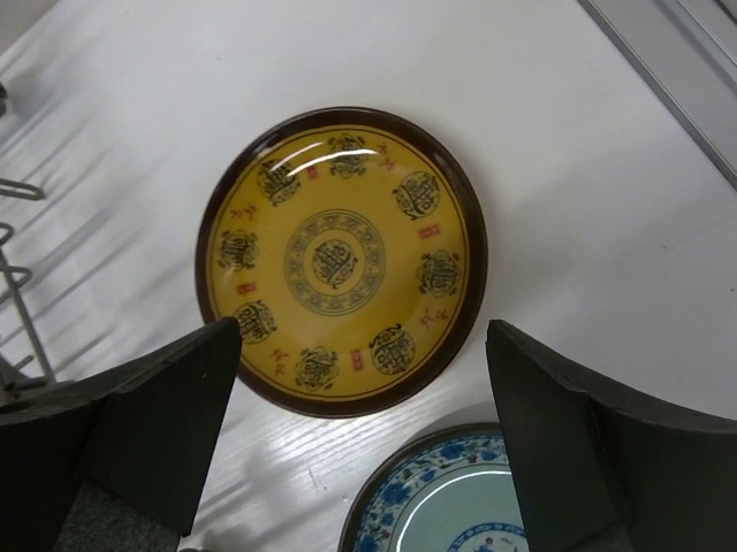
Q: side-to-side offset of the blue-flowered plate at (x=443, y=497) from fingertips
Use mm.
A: right: 36 mm
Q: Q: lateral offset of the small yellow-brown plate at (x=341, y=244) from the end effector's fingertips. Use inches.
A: left: 0.5 in
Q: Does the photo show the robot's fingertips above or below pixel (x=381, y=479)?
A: above
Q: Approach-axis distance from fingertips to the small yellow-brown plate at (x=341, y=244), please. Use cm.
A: approx. 7.9 cm
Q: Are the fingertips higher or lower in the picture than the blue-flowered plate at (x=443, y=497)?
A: higher
